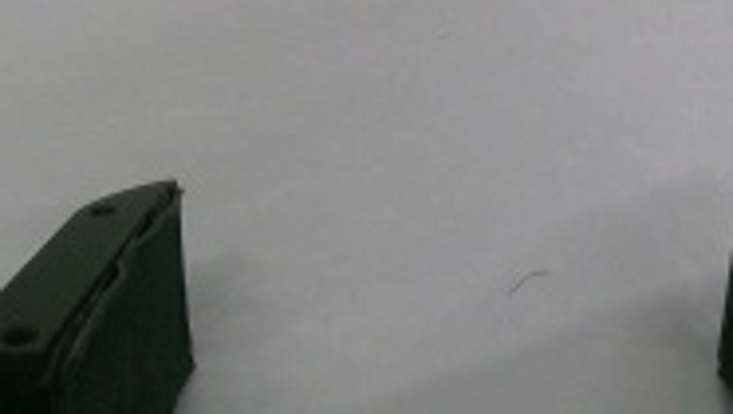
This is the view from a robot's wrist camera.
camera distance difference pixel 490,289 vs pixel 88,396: 41 millimeters.
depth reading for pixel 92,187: 116 millimeters.
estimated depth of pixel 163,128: 119 millimeters.
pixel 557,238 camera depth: 112 millimeters.
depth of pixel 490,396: 104 millimeters.
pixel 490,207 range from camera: 114 millimeters.
